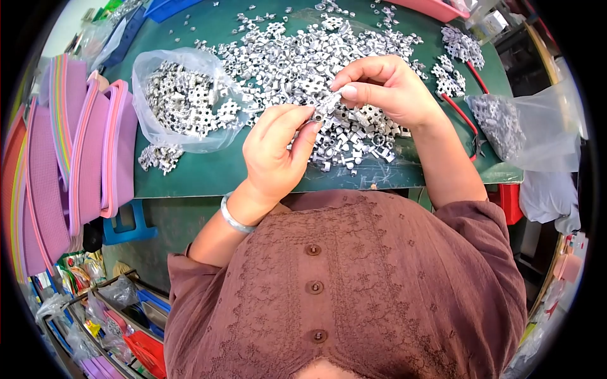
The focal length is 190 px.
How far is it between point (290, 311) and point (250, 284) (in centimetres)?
4.5

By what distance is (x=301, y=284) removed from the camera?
0.500 feet

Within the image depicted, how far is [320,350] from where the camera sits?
108mm

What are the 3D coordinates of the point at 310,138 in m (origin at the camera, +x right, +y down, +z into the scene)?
(0.014, -0.052, 0.191)

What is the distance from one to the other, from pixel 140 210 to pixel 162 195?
1.00m

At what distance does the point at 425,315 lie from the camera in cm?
10.6

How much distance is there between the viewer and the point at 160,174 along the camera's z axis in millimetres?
325

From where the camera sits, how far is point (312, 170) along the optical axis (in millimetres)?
290

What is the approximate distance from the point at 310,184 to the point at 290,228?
111mm

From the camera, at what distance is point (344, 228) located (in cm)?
18.5

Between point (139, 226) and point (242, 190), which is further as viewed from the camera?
point (139, 226)

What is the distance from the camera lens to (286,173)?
0.625ft

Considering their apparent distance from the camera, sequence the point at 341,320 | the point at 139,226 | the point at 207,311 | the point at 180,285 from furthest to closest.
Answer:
the point at 139,226, the point at 180,285, the point at 207,311, the point at 341,320

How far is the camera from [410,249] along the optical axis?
5.93 inches

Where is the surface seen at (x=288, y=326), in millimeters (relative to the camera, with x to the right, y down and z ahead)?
(-7, 112, 129)

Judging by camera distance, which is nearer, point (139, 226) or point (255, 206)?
point (255, 206)

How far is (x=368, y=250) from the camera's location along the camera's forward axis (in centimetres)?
16.4

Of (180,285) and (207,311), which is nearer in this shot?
(207,311)

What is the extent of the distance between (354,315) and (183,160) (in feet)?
1.17

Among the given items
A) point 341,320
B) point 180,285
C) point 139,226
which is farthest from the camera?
point 139,226

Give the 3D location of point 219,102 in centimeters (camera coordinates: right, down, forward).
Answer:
(-13.6, -15.2, 29.6)

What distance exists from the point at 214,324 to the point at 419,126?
0.29 metres

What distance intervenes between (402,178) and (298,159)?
183 millimetres
